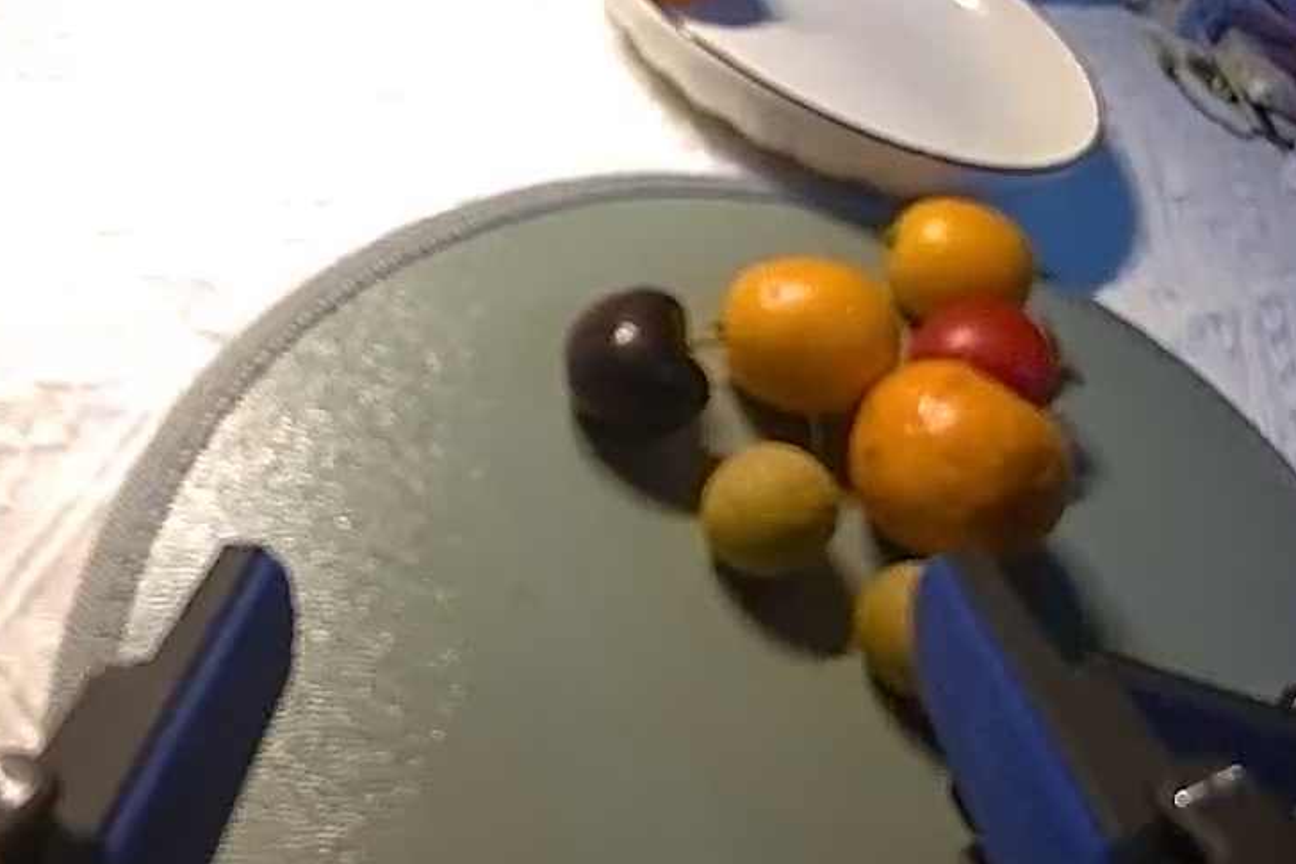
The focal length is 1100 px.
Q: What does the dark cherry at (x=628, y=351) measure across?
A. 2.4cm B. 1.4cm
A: A.
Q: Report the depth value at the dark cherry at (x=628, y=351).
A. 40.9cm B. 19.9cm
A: B.
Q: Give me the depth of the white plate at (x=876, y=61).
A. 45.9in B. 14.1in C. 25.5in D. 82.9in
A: B.
